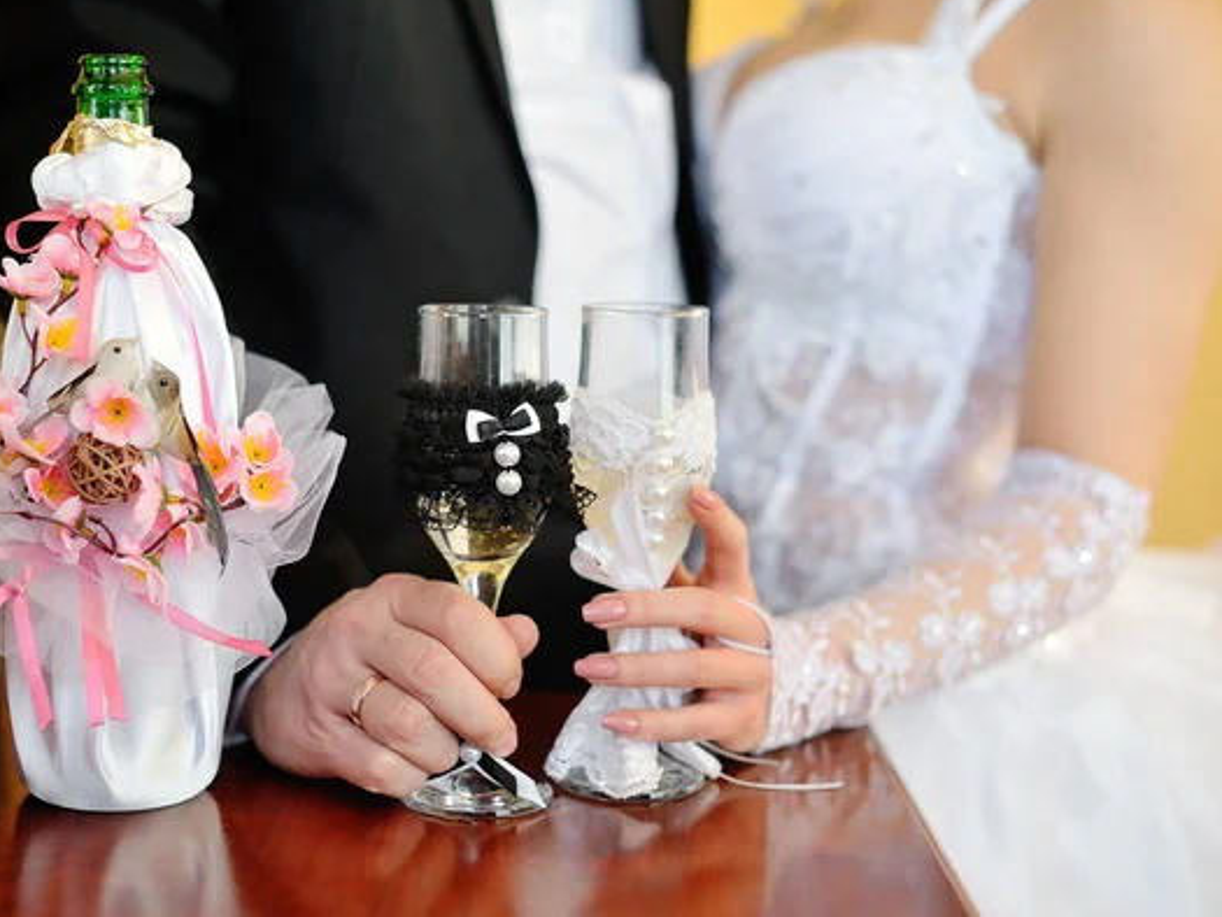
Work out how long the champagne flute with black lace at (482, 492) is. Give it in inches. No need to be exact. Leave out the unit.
7
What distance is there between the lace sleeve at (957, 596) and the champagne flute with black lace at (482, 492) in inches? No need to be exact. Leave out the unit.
14
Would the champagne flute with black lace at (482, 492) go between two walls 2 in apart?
Nope
